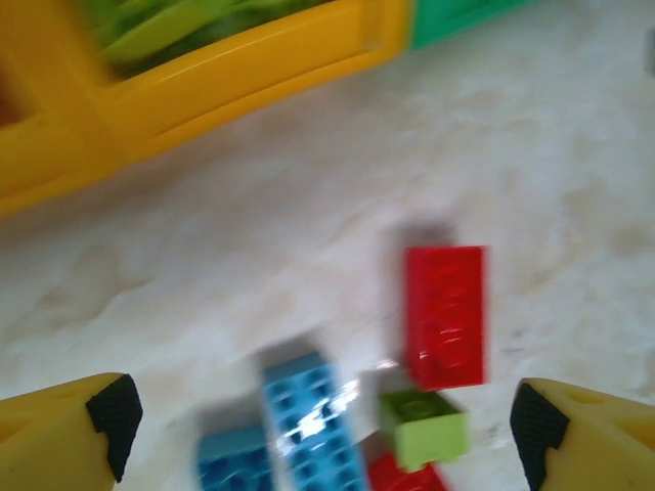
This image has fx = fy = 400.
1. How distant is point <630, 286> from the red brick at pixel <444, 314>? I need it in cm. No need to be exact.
About 13cm.
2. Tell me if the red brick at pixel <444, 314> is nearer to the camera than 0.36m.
Yes.
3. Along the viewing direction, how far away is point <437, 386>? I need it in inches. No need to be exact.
About 7in.
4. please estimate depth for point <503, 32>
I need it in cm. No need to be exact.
About 20cm.
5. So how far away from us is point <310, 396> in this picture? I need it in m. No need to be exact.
About 0.17m.
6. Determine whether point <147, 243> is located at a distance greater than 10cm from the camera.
Yes.
